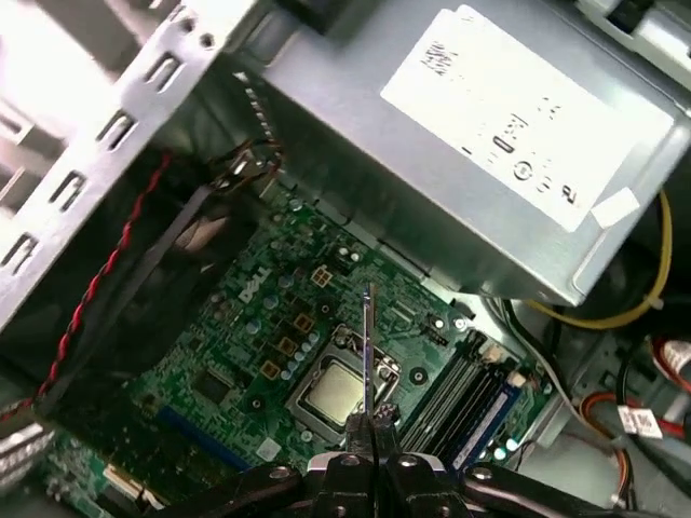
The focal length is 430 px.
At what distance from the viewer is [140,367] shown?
0.666 ft

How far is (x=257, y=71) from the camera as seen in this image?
0.457 feet

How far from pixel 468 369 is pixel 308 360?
0.10 meters

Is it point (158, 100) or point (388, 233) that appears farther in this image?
point (388, 233)

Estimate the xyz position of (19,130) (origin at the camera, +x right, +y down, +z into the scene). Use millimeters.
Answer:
(-202, -84, 264)

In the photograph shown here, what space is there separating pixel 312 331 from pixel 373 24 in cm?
18.5

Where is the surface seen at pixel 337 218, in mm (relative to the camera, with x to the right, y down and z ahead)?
(-4, -31, 290)

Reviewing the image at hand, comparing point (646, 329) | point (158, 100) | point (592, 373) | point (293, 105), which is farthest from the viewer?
point (592, 373)

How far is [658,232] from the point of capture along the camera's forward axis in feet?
0.83

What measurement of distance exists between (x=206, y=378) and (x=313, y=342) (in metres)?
0.07

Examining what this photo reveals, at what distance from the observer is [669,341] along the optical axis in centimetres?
23.4

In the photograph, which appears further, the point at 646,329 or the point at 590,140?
the point at 646,329

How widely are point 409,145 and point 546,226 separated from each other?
2.07 inches

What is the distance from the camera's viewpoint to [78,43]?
26.6cm

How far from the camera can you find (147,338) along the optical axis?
0.648ft

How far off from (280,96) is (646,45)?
0.392 ft

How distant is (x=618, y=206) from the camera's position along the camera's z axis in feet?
0.47

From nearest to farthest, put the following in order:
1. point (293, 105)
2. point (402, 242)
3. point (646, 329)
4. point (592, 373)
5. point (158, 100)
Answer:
point (158, 100), point (293, 105), point (402, 242), point (646, 329), point (592, 373)

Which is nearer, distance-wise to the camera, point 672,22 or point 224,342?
point 672,22

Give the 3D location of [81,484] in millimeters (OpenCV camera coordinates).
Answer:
(-168, 140, 270)

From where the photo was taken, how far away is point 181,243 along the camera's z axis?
6.56 inches

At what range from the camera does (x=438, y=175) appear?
140mm

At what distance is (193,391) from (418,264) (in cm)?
16.6
